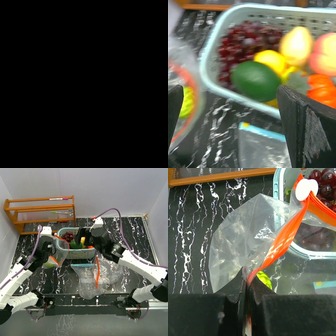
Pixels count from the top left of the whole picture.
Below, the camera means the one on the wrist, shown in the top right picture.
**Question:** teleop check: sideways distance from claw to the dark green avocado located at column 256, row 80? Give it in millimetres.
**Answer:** right: 36

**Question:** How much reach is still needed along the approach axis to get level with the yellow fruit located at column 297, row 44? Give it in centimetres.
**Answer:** 15.4

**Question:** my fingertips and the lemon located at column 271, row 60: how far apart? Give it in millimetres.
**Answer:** 178

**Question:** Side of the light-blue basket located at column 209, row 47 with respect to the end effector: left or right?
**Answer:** left

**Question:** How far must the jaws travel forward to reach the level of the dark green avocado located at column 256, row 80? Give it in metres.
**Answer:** 0.067

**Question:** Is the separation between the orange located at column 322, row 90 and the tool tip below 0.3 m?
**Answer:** Yes.

